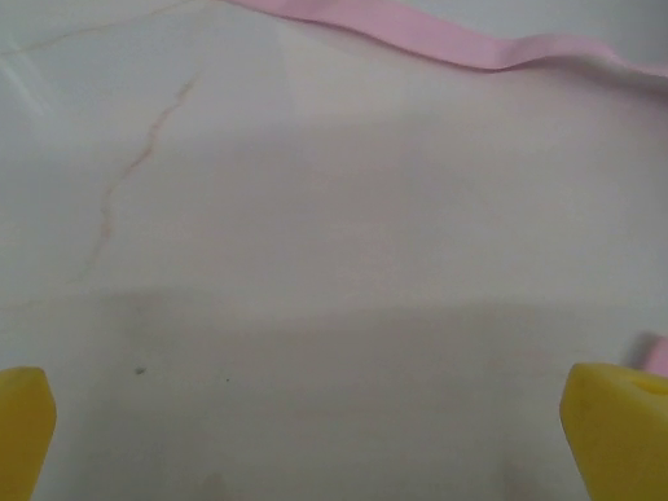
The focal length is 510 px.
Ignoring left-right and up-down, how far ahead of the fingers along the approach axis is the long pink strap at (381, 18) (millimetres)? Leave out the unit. 171
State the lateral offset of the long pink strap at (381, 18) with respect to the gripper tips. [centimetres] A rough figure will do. right by 3
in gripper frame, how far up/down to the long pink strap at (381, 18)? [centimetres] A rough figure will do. up by 5
